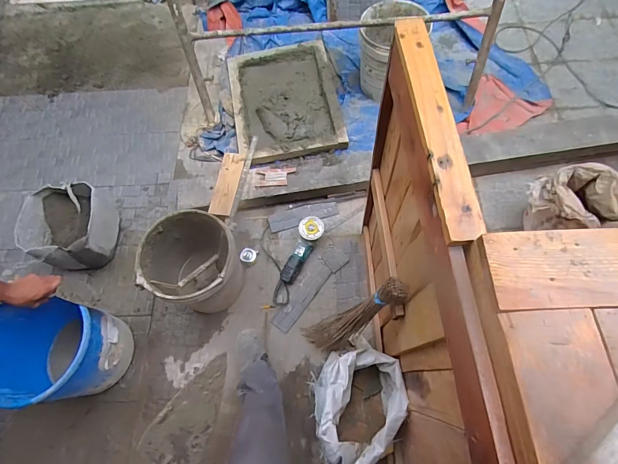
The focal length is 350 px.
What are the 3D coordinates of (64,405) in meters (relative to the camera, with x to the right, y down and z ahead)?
(-0.882, 0.625, 1.271)

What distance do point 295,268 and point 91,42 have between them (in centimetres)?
165.7

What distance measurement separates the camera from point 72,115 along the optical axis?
167.6cm

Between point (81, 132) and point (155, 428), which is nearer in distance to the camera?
point (155, 428)

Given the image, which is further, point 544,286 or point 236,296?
point 236,296

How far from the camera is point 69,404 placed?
1.267m

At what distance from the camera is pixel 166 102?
171.9 centimetres

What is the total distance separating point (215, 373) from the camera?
53.0cm

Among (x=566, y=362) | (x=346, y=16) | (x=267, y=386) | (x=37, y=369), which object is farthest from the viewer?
(x=346, y=16)

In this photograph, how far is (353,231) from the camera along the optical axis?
1.441 meters

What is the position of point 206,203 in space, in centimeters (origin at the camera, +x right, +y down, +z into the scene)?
(-41.0, -11.3, 140.2)

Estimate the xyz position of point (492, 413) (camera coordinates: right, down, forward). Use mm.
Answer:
(200, 198, 382)

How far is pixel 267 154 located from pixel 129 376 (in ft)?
3.317

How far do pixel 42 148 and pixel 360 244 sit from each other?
152.9 cm

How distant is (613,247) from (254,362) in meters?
1.003

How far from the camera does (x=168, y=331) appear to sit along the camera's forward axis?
52.82 inches

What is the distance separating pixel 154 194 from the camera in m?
1.554

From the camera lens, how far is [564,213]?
45.74 inches

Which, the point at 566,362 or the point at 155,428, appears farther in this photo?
the point at 155,428

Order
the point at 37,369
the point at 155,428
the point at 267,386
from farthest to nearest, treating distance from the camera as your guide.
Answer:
1. the point at 37,369
2. the point at 267,386
3. the point at 155,428

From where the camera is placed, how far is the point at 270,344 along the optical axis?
131.3cm

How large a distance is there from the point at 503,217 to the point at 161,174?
58.08 inches

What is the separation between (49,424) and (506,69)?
2.415 metres
